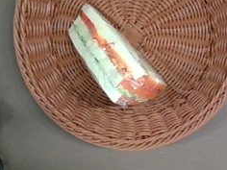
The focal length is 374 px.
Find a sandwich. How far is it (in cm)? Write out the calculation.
Pixel: (114, 56)
Endpoints: (92, 74), (129, 42)
Span in the image = √((129 − 92)² + (74 − 42)²) = 49 px
Actual span ≈ 5.8 cm
Distance from the camera = focal length × actual span ÷ span in the image = 374 × 5.8 ÷ 49 = 44.3 cm
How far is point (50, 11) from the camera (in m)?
0.500
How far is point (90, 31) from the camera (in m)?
0.462
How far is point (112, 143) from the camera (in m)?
0.502
